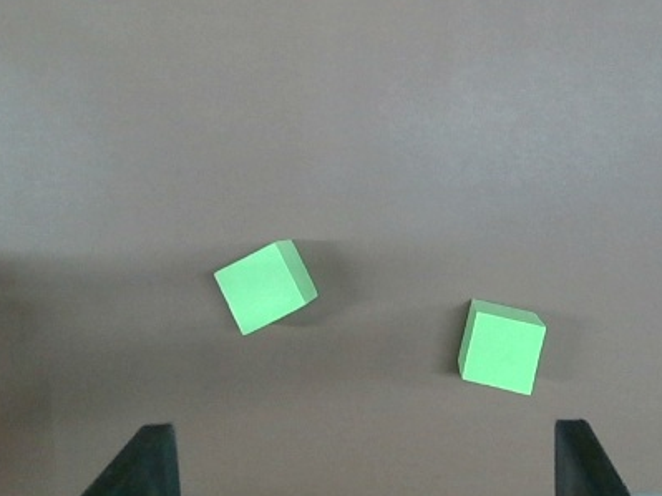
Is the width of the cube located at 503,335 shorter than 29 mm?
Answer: No.
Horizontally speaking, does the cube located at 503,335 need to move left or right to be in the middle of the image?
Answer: left
